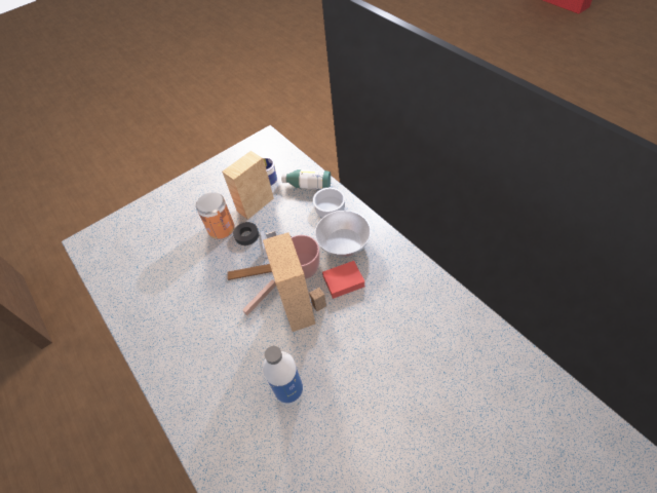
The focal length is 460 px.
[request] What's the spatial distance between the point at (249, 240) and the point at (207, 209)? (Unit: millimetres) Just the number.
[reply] 134
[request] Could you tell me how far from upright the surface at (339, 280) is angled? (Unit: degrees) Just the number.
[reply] 90
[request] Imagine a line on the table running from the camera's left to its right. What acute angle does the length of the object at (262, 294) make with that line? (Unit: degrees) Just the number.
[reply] 52
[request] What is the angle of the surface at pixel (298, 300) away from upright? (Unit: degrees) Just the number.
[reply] 0
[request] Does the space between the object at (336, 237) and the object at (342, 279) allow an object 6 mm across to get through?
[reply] yes
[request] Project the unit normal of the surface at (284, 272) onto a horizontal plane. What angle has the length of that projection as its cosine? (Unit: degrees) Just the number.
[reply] 90
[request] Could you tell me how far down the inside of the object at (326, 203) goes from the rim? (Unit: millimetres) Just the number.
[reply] 29
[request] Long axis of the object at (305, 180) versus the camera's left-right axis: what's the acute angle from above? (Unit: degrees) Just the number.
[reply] 10
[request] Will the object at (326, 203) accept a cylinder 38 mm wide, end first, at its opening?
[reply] yes
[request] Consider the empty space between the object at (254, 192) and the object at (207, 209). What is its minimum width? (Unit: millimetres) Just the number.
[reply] 31
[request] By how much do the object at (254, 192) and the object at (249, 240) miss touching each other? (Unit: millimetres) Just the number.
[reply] 23
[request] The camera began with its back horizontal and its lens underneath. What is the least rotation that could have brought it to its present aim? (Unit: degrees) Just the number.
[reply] 37
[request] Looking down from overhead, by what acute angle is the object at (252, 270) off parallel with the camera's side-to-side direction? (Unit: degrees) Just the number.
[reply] 10
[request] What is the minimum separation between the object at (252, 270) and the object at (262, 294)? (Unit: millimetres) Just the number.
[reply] 33
